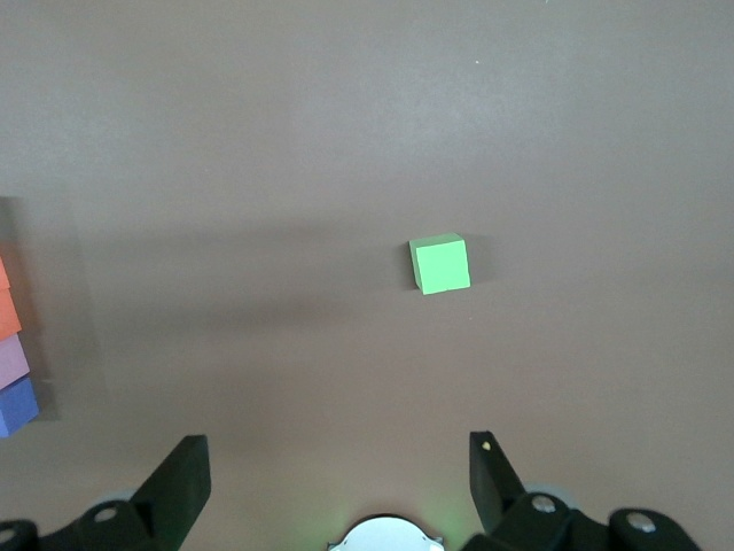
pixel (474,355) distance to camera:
62.7 centimetres
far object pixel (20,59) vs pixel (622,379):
pixel (622,379)
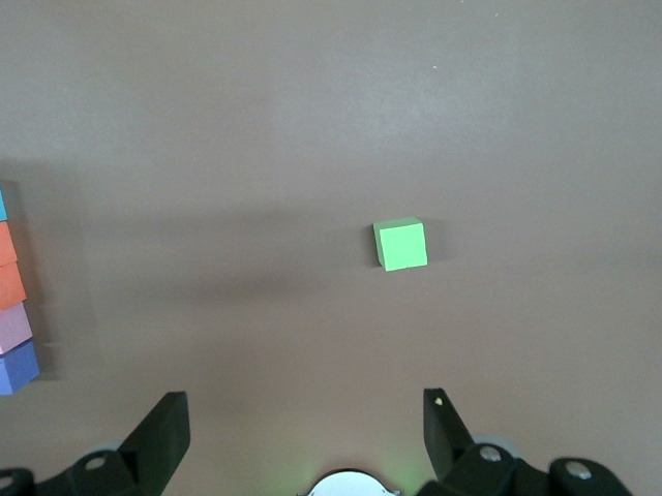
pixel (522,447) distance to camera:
68.7 centimetres
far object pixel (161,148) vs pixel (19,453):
pixel (19,453)
